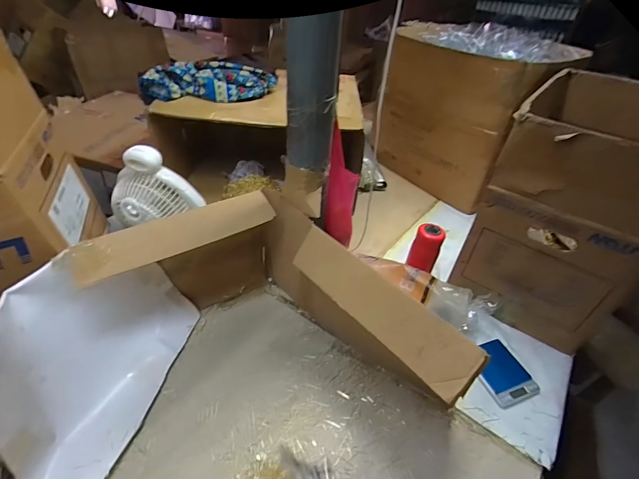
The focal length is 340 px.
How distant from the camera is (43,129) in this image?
688 millimetres

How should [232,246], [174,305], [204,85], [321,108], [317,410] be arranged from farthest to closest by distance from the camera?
[204,85] > [232,246] > [174,305] > [317,410] > [321,108]

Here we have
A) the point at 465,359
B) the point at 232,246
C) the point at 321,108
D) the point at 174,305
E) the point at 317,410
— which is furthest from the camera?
the point at 232,246

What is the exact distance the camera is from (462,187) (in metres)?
1.216

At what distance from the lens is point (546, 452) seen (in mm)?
621

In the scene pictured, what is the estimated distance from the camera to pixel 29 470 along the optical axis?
52.0cm

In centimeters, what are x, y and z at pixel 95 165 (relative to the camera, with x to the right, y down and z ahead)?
(-88.7, -29.4, 134.5)

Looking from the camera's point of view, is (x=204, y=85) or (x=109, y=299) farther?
(x=204, y=85)

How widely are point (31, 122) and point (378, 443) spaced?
88.5 cm

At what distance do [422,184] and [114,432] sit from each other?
122.9 cm

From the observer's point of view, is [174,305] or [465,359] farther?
[174,305]

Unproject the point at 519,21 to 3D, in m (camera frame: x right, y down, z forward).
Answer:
(0.740, -0.804, 1.258)

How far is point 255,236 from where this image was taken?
0.859 meters

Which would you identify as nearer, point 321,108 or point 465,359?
point 465,359

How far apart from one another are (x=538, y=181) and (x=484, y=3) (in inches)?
41.98

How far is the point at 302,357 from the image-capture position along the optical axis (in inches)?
29.02

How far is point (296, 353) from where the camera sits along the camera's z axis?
2.441 ft

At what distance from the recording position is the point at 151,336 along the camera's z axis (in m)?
0.706

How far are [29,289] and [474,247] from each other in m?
0.906

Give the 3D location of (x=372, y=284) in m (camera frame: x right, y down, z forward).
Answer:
(0.089, 0.075, 0.566)

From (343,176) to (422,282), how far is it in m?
0.306

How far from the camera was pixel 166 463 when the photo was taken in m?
0.570

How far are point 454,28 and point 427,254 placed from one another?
0.997 meters
